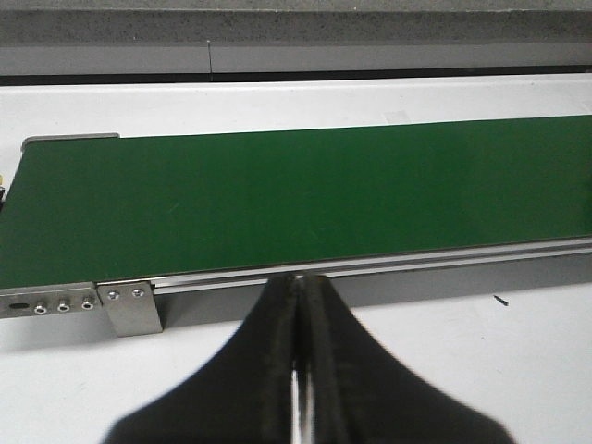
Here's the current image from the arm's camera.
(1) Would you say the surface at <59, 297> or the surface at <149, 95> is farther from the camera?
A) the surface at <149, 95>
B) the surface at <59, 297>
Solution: A) the surface at <149, 95>
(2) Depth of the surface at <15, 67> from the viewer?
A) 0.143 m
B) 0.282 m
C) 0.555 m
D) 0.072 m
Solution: C) 0.555 m
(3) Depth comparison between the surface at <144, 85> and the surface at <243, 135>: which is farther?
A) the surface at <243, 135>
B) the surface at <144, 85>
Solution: B) the surface at <144, 85>
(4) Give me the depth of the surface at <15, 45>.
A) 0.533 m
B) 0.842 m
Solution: A) 0.533 m
